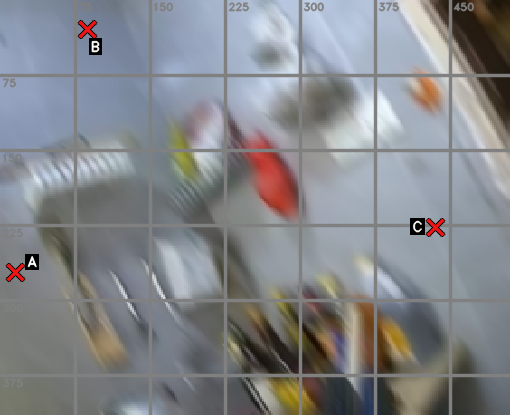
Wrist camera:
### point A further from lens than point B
No.

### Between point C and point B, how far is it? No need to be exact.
~118 cm.

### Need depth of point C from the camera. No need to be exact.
~82 cm.

